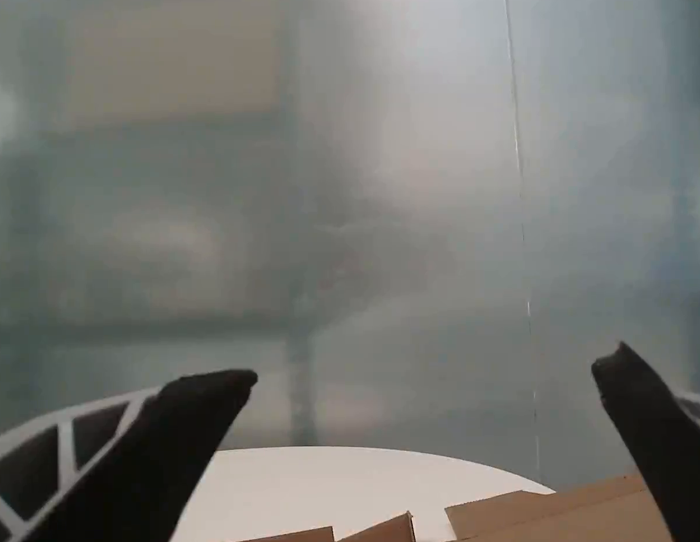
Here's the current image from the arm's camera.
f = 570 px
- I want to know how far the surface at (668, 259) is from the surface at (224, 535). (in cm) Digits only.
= 85.0
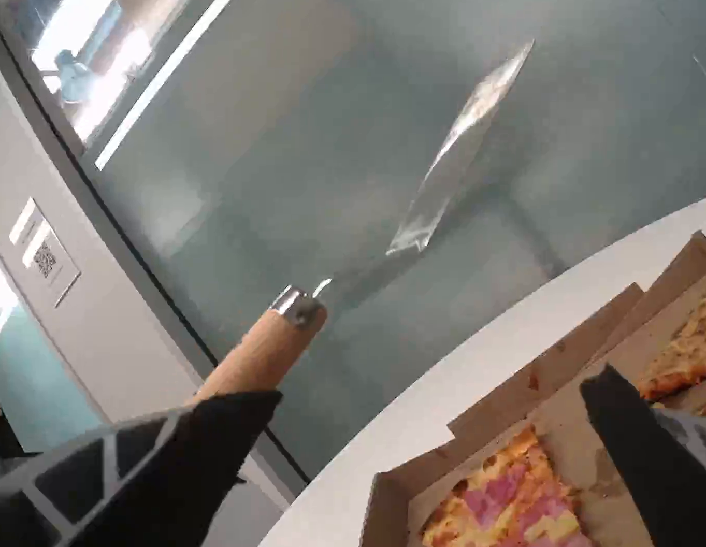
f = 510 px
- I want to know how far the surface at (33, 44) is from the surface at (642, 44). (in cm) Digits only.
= 175.7
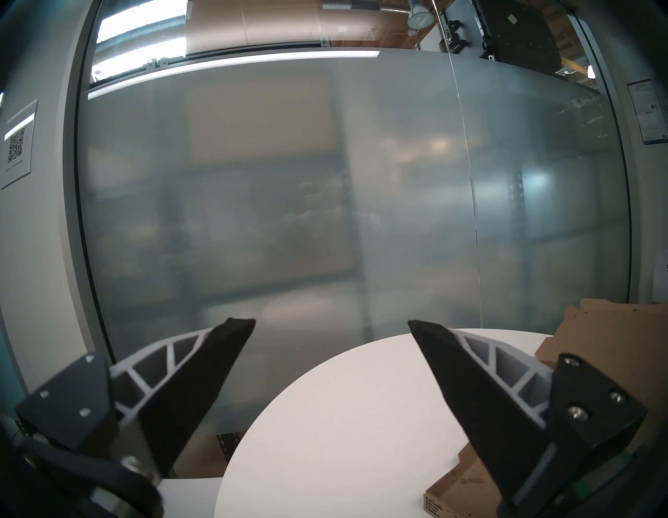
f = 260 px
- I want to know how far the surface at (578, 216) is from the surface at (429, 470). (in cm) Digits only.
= 135.3
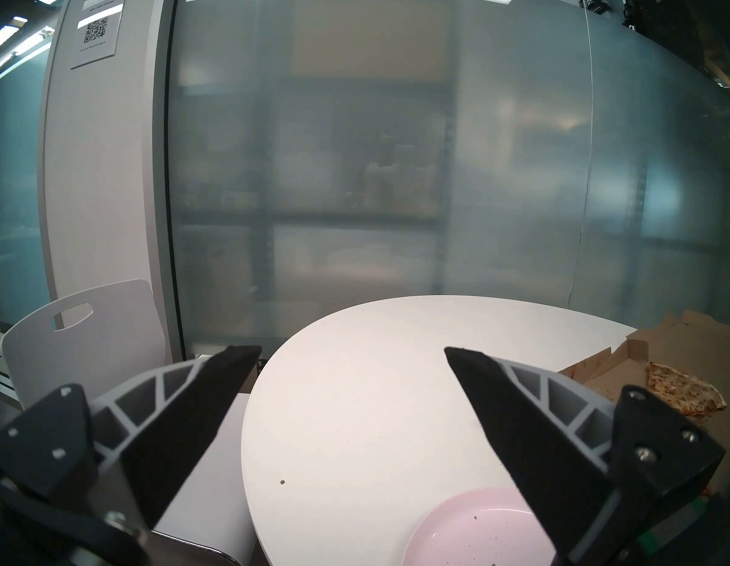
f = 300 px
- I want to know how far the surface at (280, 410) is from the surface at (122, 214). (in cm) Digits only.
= 89.5
